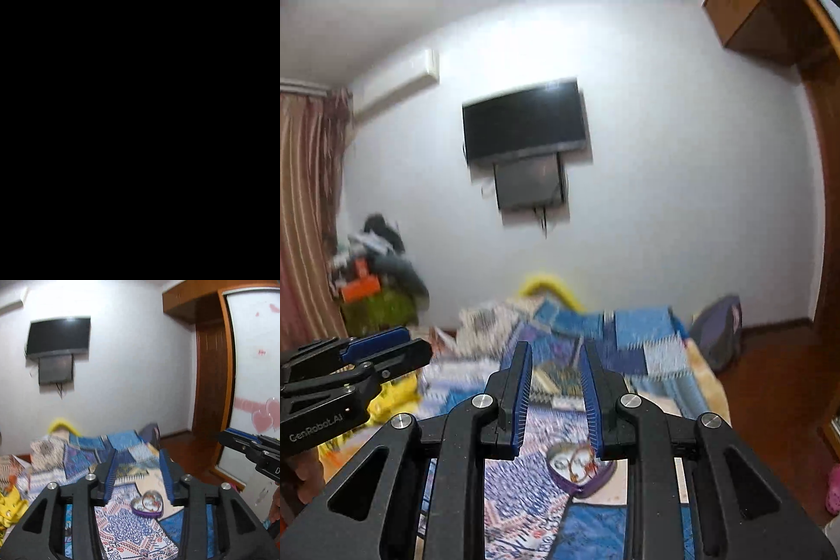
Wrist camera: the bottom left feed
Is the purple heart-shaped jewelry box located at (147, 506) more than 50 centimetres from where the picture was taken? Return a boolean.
False

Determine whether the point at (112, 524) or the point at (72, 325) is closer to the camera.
The point at (112, 524).

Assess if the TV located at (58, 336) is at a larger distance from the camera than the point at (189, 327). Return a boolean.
False

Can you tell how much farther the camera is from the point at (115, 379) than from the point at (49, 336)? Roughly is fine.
About 58 centimetres.

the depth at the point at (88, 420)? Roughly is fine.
About 148 centimetres.

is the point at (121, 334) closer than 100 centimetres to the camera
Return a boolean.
False

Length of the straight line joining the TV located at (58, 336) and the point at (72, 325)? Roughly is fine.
About 19 centimetres.

